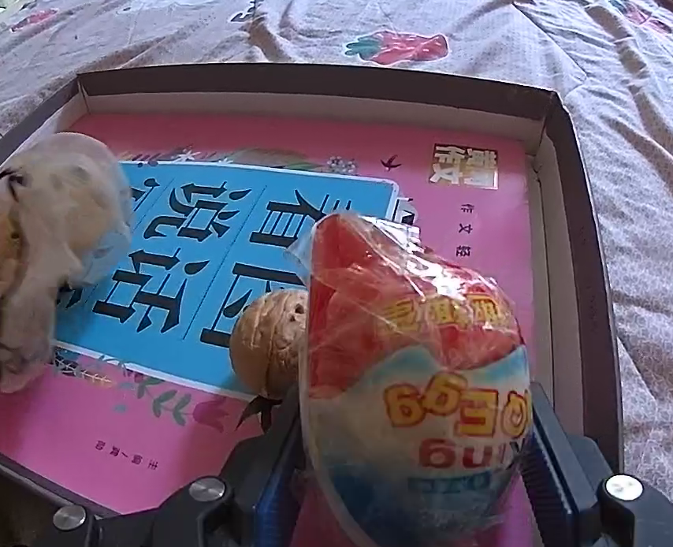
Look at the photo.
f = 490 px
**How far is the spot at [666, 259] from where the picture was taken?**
172 mm.

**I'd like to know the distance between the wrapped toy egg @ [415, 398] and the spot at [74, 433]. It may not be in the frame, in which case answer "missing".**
121 mm.

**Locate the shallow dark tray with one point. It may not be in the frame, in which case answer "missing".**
[581, 209]

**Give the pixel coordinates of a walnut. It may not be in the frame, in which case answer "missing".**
[273, 343]

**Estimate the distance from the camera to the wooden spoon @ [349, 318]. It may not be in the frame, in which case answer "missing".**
missing

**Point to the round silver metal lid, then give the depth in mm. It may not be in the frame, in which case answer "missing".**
missing

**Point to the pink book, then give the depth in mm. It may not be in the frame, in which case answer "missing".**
[171, 429], 139 mm

